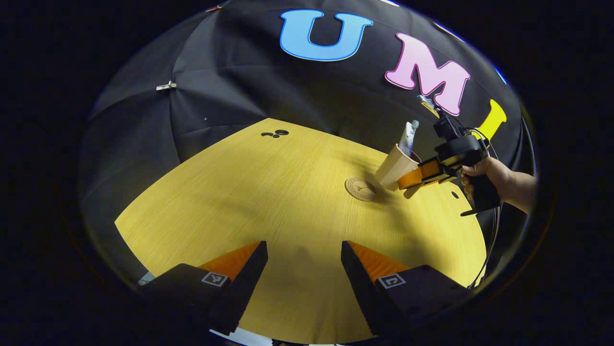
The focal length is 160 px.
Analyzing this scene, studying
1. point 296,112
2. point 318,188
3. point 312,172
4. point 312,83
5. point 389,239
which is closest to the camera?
point 389,239

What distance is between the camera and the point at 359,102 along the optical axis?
0.483 m

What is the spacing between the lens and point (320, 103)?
1.756 ft

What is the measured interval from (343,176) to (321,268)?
0.280 m

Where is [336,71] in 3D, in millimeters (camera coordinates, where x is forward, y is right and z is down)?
(409, 105, -416)

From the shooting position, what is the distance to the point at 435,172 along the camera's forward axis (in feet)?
0.717

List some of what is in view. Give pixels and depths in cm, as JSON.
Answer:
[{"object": "round desk", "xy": [249, 192], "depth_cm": 30.4}, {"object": "round cork coaster", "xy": [360, 189], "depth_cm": 38.3}]

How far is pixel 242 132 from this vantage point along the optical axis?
0.509 meters

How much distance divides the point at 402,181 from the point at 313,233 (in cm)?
23.4

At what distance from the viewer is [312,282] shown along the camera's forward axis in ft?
0.586

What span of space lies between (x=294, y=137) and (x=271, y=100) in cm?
22.0

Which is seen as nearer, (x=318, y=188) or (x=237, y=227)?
(x=237, y=227)

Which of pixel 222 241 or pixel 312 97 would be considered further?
pixel 312 97

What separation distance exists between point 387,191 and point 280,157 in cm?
33.0

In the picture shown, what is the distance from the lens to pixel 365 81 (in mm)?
410

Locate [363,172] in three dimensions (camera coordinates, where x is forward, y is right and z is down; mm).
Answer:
(451, 176, -14)

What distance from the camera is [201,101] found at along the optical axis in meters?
0.454

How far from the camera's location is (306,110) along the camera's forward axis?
0.580 m
